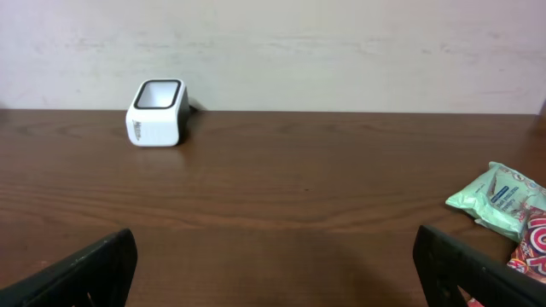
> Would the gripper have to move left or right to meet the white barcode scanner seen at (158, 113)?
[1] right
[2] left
[2] left
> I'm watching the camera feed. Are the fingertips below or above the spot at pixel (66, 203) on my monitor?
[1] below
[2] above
[1] below
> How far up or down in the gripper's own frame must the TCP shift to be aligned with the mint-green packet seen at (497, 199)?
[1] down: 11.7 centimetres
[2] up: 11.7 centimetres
[1] down: 11.7 centimetres
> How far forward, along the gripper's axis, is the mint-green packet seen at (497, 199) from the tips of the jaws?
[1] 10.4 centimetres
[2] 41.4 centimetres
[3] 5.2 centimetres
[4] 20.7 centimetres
[4] 20.7 centimetres
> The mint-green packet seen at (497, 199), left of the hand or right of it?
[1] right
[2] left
[1] right
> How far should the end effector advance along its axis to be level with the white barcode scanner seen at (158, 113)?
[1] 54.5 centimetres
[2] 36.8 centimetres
[2] 36.8 centimetres
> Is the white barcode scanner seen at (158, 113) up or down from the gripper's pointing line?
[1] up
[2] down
[2] down
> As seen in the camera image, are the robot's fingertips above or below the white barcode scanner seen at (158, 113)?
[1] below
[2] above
[1] below
